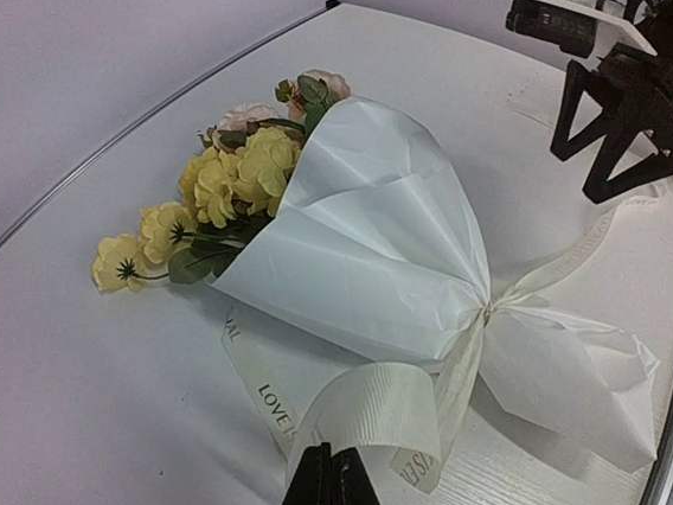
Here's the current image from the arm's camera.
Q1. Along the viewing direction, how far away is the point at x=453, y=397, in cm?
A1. 22.9 centimetres

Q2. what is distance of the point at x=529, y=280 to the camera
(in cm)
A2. 33.7 centimetres

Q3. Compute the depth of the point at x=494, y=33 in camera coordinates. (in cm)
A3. 61.3 centimetres

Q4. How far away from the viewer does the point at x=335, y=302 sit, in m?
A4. 0.242 metres

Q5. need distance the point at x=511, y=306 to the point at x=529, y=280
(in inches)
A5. 3.6 inches

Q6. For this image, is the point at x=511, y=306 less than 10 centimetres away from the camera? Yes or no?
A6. No

